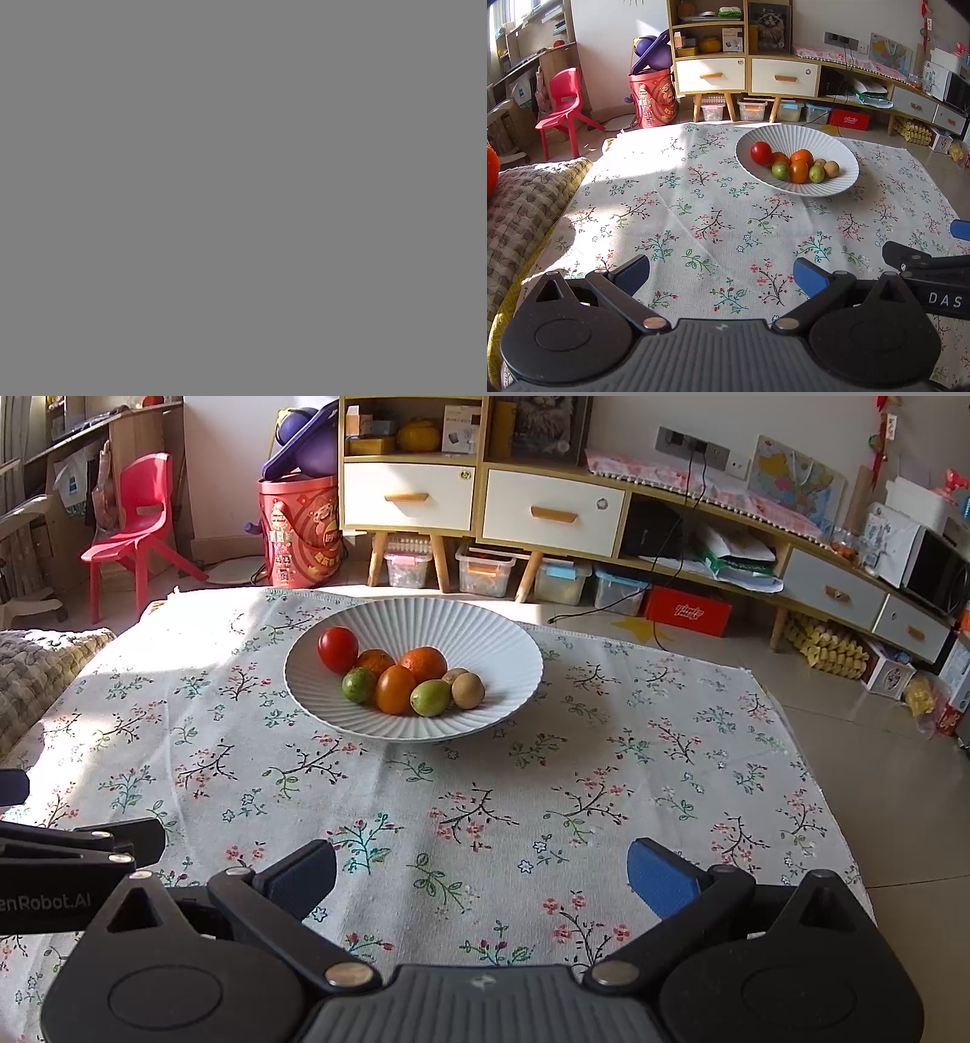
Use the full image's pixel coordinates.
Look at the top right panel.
Comparing how far the point at [838, 104] and the flowered cloth seen at [698, 211] are from the camera, the farther is the point at [838, 104].
The point at [640, 200] is at a depth of 32.9 cm.
A string stretched from the point at [676, 296] to the flowered cloth seen at [698, 211] would measure 12.6 cm.
The point at [727, 117] is at a depth of 126.8 cm.
